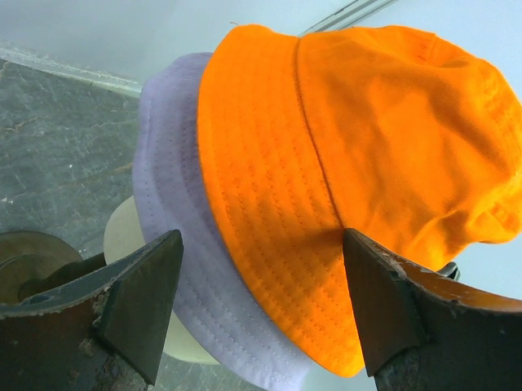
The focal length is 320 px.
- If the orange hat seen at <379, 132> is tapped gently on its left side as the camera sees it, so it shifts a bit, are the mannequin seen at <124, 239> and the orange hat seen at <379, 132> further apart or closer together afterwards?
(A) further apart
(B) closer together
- A
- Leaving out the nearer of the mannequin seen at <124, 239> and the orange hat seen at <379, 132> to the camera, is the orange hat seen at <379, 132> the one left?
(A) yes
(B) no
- B
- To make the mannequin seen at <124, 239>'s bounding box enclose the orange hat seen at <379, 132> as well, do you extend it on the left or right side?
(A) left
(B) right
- B
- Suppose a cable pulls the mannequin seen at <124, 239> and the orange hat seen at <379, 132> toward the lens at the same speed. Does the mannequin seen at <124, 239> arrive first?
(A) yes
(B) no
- B
